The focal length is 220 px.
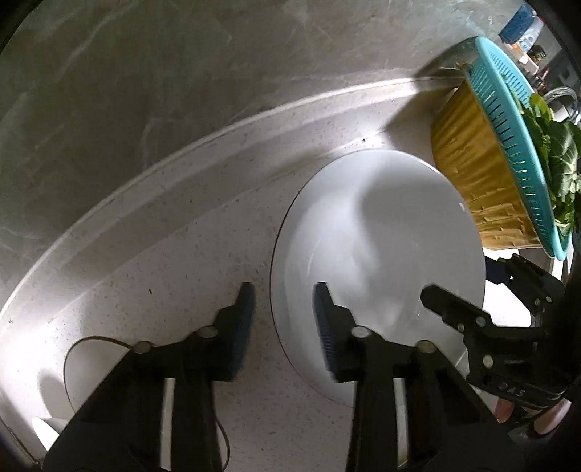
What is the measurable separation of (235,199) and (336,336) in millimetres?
143

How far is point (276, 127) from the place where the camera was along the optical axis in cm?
13.4

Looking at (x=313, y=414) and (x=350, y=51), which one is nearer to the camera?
(x=350, y=51)

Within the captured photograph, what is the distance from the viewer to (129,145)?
86 millimetres

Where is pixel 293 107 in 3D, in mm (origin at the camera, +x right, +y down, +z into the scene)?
(7, -86, 135)

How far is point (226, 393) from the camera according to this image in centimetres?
15.6

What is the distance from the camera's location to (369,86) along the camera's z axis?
0.499 ft

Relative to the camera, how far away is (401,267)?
0.610 ft

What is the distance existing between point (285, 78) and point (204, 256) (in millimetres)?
145

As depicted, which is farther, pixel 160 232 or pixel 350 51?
pixel 160 232

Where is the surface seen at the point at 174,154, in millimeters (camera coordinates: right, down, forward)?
(-64, -46, 115)

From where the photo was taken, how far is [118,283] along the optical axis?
0.160m

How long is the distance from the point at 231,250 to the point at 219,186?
55 millimetres

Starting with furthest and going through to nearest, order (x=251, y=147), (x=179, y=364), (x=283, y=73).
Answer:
1. (x=251, y=147)
2. (x=283, y=73)
3. (x=179, y=364)

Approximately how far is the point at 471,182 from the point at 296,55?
228mm

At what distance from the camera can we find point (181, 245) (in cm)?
17.5

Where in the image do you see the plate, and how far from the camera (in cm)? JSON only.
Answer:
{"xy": [378, 254], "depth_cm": 18.6}

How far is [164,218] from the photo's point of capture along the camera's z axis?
145mm
